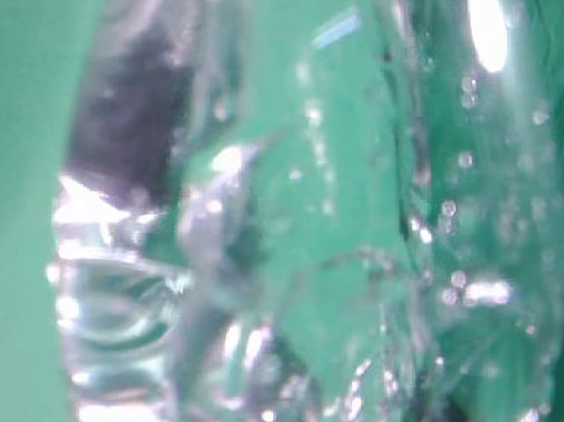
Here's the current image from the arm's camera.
the surface at 25,205 or the surface at 535,9 farther away: The surface at 535,9
the surface at 63,48 depth value: 21.2 centimetres
the surface at 44,142 depth estimate: 21.3 centimetres
the surface at 550,59-the surface at 9,63 closer to camera: The surface at 9,63
depth reading for the surface at 32,354: 22.4 centimetres
